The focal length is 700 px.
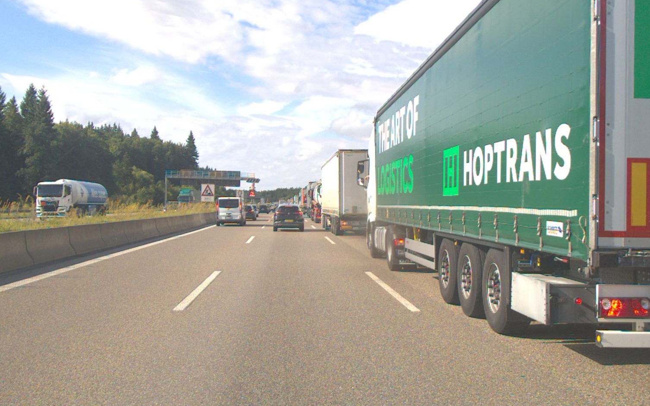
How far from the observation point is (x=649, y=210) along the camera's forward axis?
557cm

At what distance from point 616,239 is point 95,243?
808 inches

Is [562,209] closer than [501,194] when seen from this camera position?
Yes

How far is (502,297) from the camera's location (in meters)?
8.61

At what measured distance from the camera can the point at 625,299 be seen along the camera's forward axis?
5.78 m

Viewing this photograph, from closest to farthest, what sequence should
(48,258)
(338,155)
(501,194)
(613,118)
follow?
(613,118)
(501,194)
(48,258)
(338,155)

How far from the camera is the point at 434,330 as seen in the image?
8755 mm

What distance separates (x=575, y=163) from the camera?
19.5 feet

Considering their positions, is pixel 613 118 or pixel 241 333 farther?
pixel 241 333

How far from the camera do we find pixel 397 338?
8.21m

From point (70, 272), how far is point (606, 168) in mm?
12997

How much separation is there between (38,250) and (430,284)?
10.4 meters

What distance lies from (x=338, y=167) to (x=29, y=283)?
20445 millimetres

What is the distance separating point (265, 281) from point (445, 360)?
7.67 meters

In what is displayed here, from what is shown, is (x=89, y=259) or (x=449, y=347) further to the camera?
(x=89, y=259)

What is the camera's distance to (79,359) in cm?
690

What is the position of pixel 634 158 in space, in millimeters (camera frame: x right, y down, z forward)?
(2220, -306, 5075)

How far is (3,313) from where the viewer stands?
9885mm

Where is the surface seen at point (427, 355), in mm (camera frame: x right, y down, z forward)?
(1052, 1495, 7209)

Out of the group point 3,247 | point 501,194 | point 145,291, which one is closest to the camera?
point 501,194

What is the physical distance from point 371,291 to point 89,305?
194 inches

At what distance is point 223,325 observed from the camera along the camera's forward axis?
8.99 m

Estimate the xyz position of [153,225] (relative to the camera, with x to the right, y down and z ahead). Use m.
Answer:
(-8.39, 1.06, 33.87)
